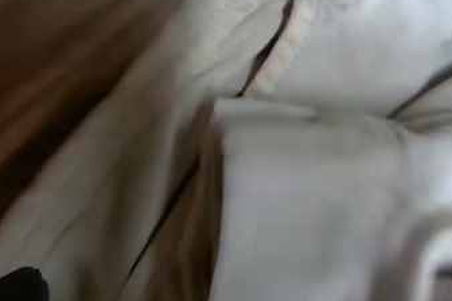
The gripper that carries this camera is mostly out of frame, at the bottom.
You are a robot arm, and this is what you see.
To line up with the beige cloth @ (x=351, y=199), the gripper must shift right.
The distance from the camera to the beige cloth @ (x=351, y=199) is 15 cm.
